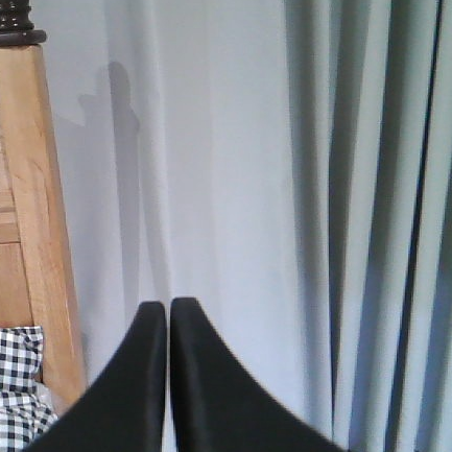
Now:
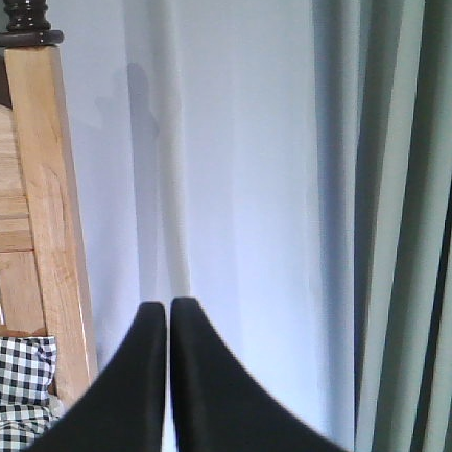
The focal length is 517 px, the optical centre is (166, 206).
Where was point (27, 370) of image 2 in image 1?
[14, 358]
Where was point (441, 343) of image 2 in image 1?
[412, 329]
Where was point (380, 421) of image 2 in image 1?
[356, 405]
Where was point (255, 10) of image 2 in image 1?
[230, 11]
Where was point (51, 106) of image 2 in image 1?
[35, 103]
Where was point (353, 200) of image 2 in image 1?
[326, 193]
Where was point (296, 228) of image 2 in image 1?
[273, 219]
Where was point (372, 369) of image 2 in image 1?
[347, 355]
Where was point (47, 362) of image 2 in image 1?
[34, 351]
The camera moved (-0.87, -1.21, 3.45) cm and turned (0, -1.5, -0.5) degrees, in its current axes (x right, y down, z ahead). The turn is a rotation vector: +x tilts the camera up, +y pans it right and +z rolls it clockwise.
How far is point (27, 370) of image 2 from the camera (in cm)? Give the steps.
Match in image 1: (14, 358)
Lens distortion: small
With the camera's turn undone = (14, 358) rotated by (0, 1.5, 0.5) degrees = (27, 356)
Shift in y = 356 - 370 = -14 px
Pixels from centre = 356 - 206 = 150 px
Depth = (focal length * move down - pixels from centre * move ahead) / shift = (517 * (-1.21) - 150 * 3.45) / (-14) = (-625.57 - 517.5) / (-14) = -1143.07 / (-14) = 81.6 cm
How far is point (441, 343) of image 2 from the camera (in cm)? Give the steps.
Match in image 1: (412, 329)
Lens distortion: small
With the camera's turn undone = (412, 329) rotated by (0, 1.5, 0.5) degrees = (428, 333)
Shift in x = 428 - 441 = -13 px
Pixels from centre = 428 - 166 = 262 px
Depth = (focal length * move right - pixels from centre * move ahead) / shift = (517 * (-0.87) - 262 * 3.45) / (-13) = (-449.79 - 903.9) / (-13) = -1353.69 / (-13) = 104.1 cm
